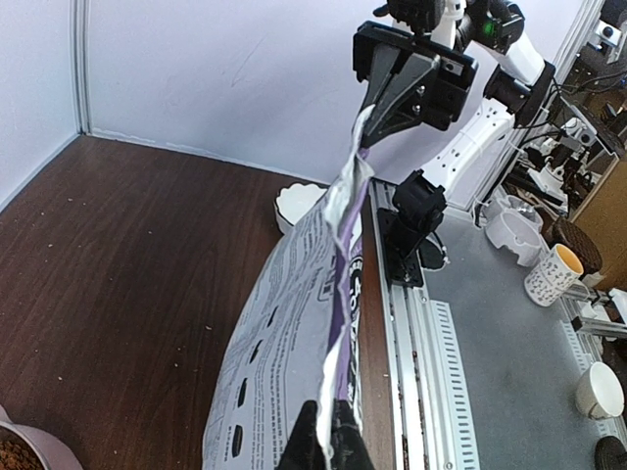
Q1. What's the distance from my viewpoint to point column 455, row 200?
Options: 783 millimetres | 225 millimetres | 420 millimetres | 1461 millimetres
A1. 783 millimetres

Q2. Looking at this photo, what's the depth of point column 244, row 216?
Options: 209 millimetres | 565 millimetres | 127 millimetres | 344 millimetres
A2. 565 millimetres

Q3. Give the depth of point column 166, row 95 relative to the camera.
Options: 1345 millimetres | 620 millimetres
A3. 620 millimetres

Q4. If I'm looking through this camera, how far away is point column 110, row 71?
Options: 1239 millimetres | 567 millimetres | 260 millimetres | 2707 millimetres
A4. 567 millimetres

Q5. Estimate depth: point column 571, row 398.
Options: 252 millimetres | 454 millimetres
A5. 454 millimetres

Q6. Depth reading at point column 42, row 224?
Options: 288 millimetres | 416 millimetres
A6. 416 millimetres

